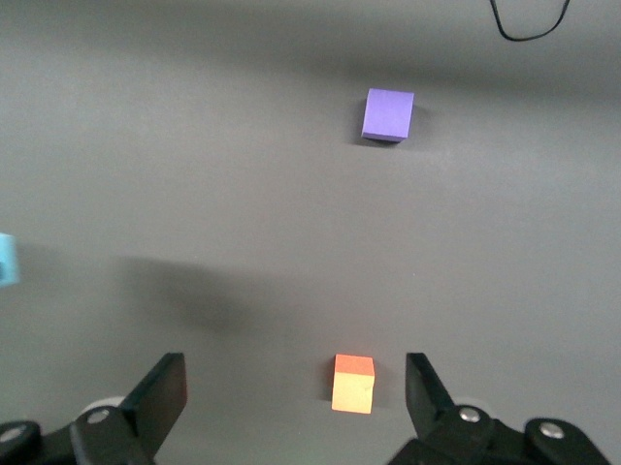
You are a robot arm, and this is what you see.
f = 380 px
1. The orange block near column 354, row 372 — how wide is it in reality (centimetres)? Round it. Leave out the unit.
6
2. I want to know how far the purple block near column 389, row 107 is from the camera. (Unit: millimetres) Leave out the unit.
509
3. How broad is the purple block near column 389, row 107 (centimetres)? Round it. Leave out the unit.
6
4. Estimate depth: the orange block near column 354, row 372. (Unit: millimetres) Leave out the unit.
570
